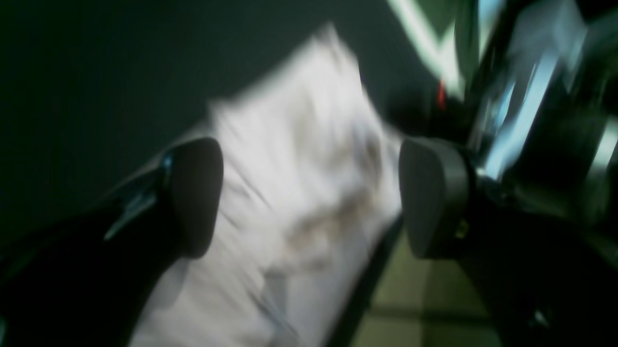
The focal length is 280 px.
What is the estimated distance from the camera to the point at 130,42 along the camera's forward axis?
196 mm

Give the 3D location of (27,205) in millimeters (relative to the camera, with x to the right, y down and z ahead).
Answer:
(-151, 17, 155)

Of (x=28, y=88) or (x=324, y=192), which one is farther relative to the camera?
(x=324, y=192)

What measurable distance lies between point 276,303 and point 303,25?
0.811 ft

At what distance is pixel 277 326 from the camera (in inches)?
8.35

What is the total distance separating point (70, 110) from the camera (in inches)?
6.79

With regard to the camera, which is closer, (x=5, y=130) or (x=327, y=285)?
(x=5, y=130)

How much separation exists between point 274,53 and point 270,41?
0.038 ft

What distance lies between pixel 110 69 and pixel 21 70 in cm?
4.4

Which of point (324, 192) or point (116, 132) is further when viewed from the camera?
point (324, 192)

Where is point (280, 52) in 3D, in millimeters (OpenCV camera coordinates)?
(-26, -109, 256)

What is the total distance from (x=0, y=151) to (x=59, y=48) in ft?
0.228

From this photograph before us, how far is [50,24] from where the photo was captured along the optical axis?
17.5 centimetres

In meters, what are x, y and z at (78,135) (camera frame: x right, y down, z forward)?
(-0.137, -0.023, 0.172)

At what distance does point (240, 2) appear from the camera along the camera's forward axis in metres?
0.242

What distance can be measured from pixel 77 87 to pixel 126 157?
51 mm

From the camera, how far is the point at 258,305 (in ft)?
0.678

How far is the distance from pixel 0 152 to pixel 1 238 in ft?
0.148

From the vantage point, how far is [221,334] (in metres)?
0.189

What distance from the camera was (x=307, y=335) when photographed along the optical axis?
0.225m

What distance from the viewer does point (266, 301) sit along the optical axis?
211 millimetres
